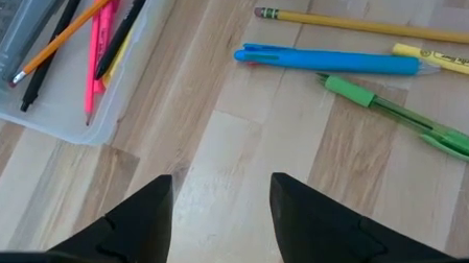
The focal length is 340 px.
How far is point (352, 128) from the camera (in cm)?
24.7
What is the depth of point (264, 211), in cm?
24.8
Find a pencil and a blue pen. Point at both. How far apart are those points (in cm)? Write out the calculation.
Pencil: at (460, 38), depth ≈ 24.0 cm
Blue pen: at (277, 55), depth ≈ 26.8 cm
Offset across the image ≈ 12.5 cm
Depth offset = 26.8 − 24.0 = 2.8 cm
Total distance = √(offset across the image² + depth offset²) = √(12.5² + 2.8²) = 12.8 cm
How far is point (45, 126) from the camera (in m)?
0.321
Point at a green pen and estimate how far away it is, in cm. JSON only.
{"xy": [455, 143], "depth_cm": 21.9}
